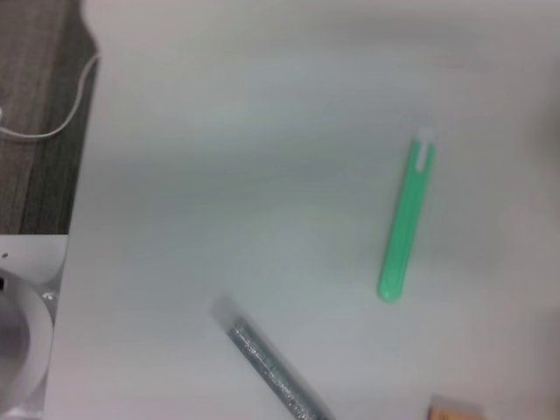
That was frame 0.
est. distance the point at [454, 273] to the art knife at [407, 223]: 1.7 inches
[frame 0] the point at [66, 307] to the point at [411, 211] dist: 9.5 inches
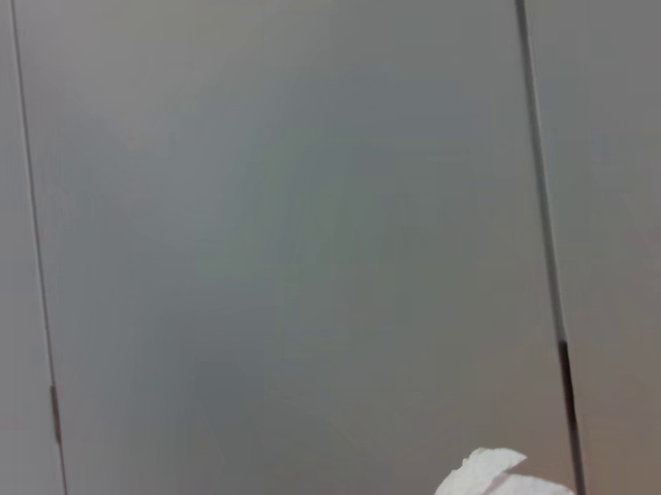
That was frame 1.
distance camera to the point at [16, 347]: 20.8 inches
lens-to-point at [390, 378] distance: 15.0 inches
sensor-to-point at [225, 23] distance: 16.8 inches
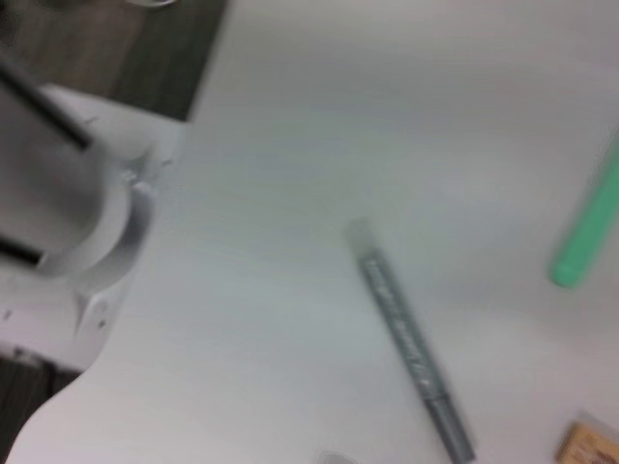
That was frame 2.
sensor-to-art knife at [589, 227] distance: 12.3 inches
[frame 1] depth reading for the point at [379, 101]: 14.8 inches
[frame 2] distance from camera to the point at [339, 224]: 12.8 inches
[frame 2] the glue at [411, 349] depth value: 11.6 inches
